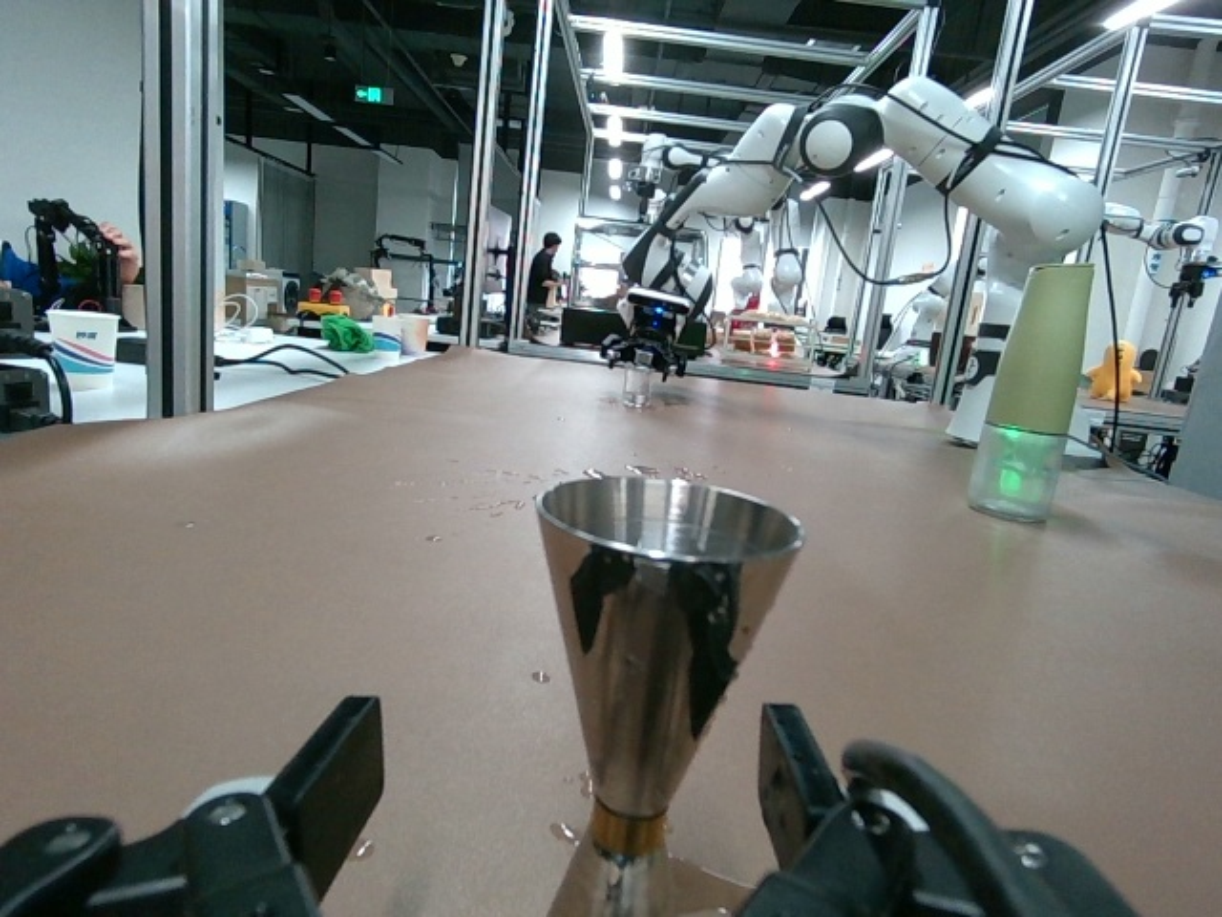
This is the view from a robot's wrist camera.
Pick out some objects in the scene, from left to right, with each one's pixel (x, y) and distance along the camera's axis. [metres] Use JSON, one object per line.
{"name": "paper cup", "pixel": [84, 342], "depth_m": 0.854}
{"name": "green cloth", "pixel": [340, 333], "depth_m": 1.582}
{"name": "paper cup", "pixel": [386, 331], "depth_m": 1.548}
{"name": "paper cup", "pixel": [417, 327], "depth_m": 1.689}
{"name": "silver metal jigger", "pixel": [663, 589], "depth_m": 0.113}
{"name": "green bottle", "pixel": [1016, 469], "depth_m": 0.684}

